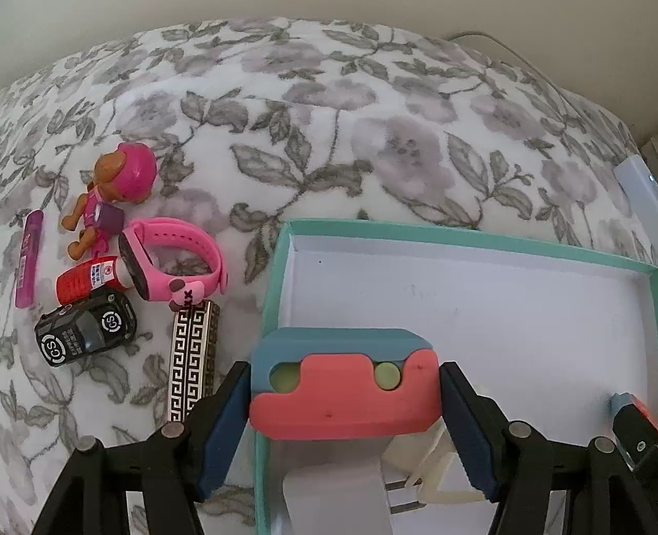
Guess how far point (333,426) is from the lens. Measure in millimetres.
97 mm
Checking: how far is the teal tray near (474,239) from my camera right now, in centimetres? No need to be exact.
16 cm
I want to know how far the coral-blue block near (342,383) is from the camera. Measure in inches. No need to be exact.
4 in
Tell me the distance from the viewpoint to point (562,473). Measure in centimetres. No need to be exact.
5 cm
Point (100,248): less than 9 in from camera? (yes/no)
yes
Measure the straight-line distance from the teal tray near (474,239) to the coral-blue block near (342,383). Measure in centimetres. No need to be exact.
11 cm
